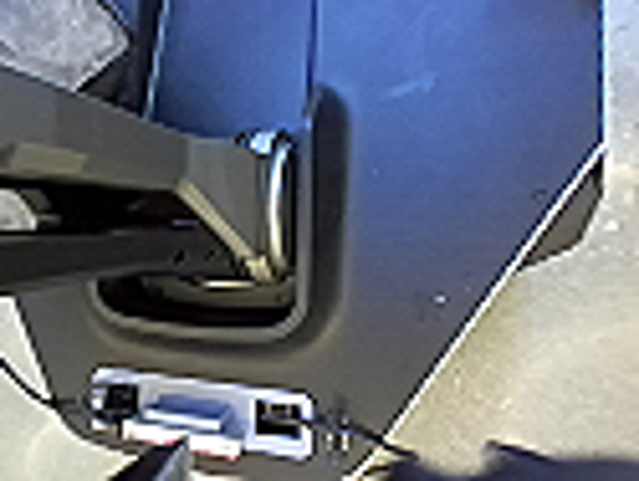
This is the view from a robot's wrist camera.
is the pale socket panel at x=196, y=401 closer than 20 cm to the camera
no

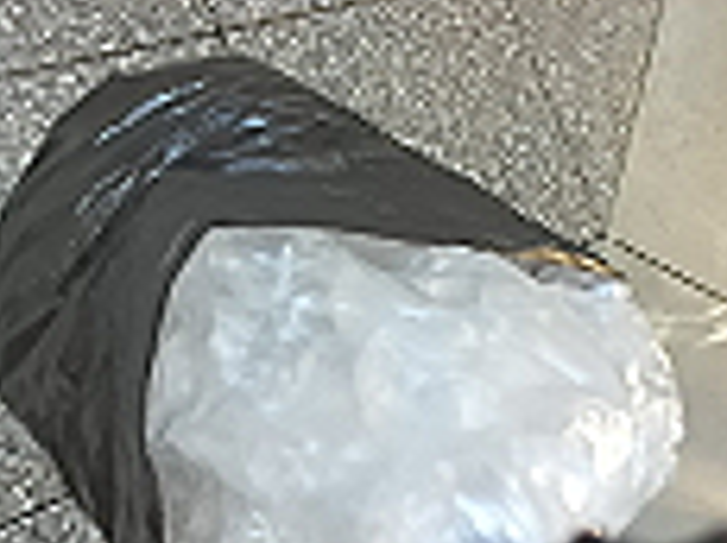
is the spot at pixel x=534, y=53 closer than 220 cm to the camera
yes

